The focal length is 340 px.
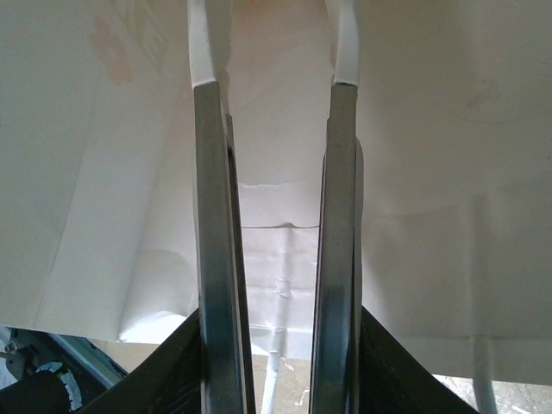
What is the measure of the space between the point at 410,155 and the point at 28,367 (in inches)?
17.40

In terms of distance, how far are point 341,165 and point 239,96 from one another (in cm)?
17.7

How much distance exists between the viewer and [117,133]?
249 millimetres

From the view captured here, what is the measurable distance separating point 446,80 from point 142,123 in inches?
8.28

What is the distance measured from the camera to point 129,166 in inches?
10.41

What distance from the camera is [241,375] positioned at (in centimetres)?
7.3

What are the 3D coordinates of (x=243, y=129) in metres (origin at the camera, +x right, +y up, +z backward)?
(-0.023, 0.054, -0.242)

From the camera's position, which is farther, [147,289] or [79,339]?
[79,339]

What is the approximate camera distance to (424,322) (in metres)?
0.20

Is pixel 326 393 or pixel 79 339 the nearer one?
pixel 326 393

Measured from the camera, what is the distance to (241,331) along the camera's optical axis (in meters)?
0.08

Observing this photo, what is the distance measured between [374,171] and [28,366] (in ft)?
1.37

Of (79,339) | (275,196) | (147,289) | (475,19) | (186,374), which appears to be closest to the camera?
(186,374)

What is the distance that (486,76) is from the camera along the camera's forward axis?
0.581ft

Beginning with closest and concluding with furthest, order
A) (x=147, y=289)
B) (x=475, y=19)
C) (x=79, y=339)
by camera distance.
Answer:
(x=475, y=19) → (x=147, y=289) → (x=79, y=339)

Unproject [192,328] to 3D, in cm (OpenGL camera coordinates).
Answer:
(-1.9, -2.8, -7.6)

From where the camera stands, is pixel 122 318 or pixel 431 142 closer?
pixel 431 142

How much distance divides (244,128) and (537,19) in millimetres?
174

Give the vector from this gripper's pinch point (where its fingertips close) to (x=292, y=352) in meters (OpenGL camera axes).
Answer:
(0.010, -0.071, -0.141)

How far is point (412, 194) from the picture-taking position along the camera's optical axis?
19.6 centimetres

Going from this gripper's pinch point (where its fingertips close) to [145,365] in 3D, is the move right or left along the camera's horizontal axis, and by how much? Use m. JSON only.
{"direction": "left", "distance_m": 0.026}

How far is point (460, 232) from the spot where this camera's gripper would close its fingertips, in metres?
0.14

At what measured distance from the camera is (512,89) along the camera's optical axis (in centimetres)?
17.2

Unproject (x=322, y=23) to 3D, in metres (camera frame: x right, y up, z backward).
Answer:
(0.029, 0.116, -0.214)

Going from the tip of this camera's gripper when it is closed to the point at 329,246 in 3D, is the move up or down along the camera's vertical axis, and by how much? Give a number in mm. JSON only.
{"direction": "up", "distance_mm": 23}

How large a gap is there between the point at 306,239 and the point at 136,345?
0.20m

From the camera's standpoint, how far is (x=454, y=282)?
0.622 feet
